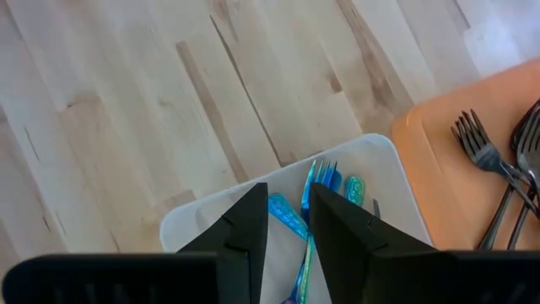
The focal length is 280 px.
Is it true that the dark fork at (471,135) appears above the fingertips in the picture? Yes.
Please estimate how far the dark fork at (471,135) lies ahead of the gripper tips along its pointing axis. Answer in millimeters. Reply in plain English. Looking down the gripper's axis, the fingertips are behind the dark fork at (471,135) by 151 millimeters.
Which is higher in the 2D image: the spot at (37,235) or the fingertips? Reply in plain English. In the 2D image, the fingertips appear higher than the spot at (37,235).
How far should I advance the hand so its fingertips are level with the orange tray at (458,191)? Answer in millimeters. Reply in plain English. The forward distance from the fingertips along the approach axis to the orange tray at (458,191) is 141 millimeters.
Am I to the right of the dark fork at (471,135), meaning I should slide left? no
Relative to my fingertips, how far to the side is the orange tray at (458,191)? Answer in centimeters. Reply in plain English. The lateral move that lines the hand up with the orange tray at (458,191) is 17.5 centimeters right.
